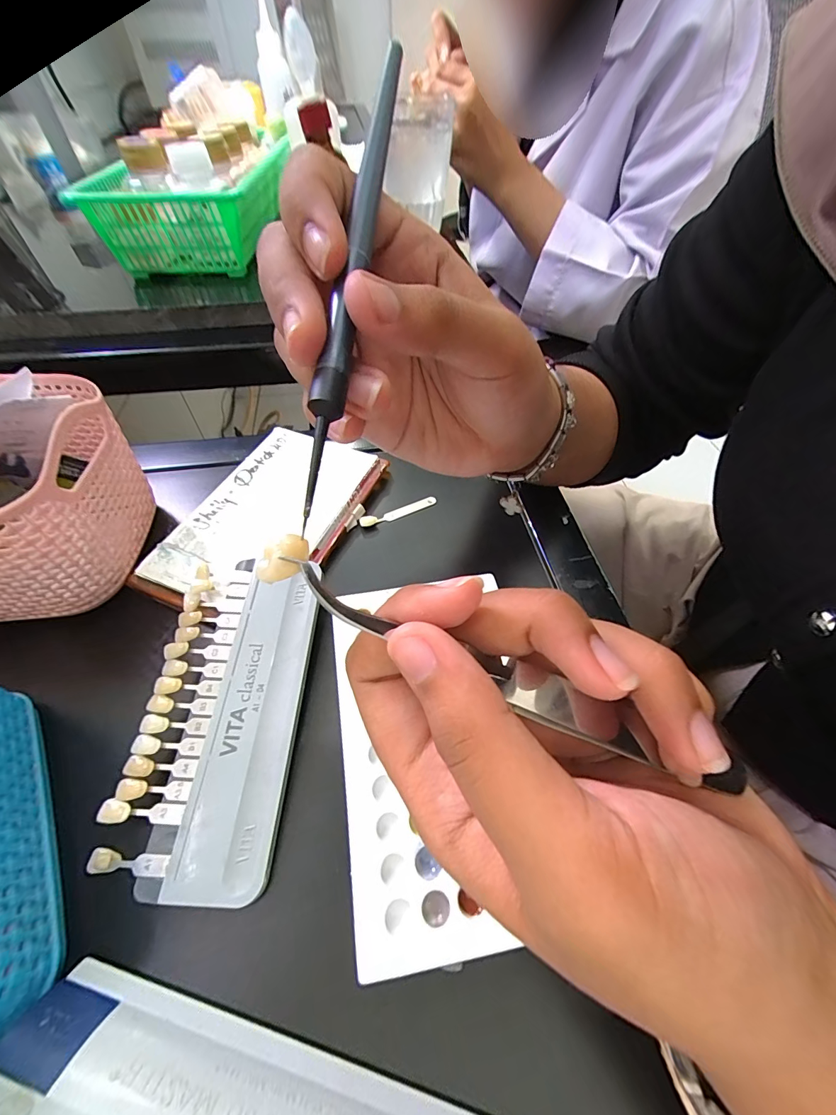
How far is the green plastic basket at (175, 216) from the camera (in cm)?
37.4
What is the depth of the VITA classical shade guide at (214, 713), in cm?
18.5
